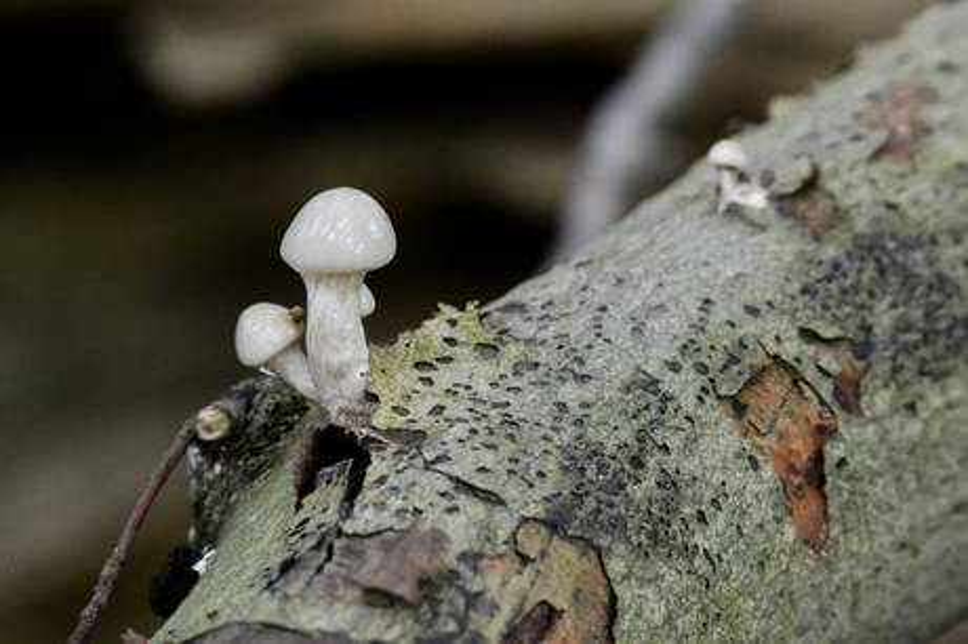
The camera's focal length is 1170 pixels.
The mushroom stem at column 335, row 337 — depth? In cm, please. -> 16.9 cm
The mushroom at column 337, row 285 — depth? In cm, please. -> 17.5 cm
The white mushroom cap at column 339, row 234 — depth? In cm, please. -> 16.4 cm
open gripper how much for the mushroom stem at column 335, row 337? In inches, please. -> 0.3 in
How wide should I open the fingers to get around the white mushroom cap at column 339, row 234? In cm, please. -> 1.6 cm
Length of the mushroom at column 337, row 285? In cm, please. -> 3.2 cm
